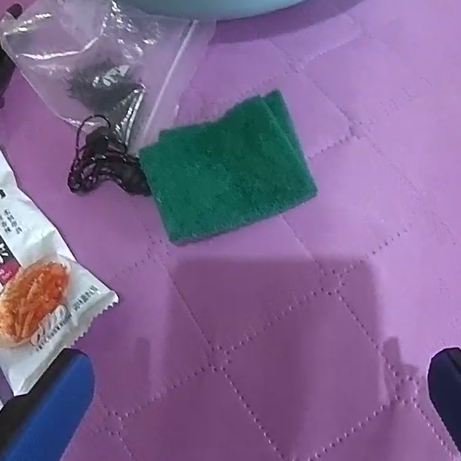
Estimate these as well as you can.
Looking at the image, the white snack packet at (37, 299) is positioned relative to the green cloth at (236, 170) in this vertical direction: down.
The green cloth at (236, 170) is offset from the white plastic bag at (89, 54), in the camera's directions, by 8.4 cm to the right, 7.0 cm down and 0.3 cm back.
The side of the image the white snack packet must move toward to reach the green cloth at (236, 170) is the right.
